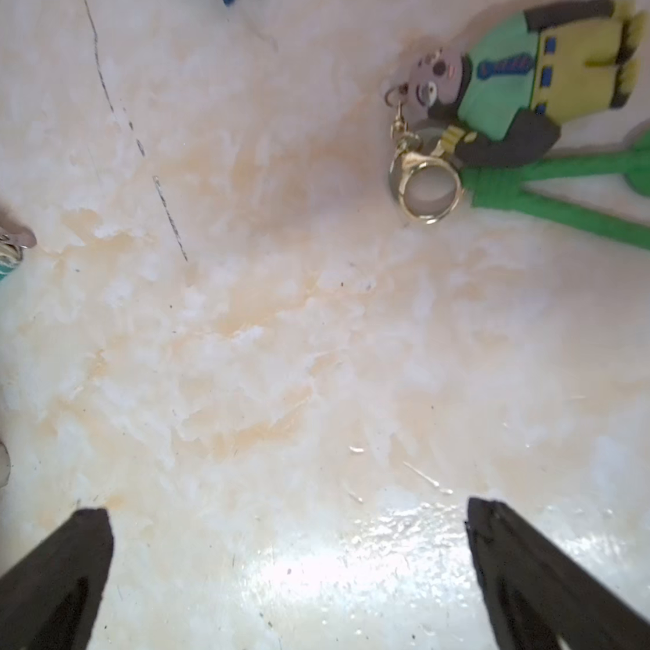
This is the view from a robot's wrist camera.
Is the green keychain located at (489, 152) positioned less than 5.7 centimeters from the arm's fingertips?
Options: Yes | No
No
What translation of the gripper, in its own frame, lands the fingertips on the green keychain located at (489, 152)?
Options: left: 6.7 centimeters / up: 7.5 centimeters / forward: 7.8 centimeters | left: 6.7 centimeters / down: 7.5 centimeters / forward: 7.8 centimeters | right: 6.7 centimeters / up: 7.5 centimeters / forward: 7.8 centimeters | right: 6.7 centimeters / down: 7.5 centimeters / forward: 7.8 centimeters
right: 6.7 centimeters / up: 7.5 centimeters / forward: 7.8 centimeters
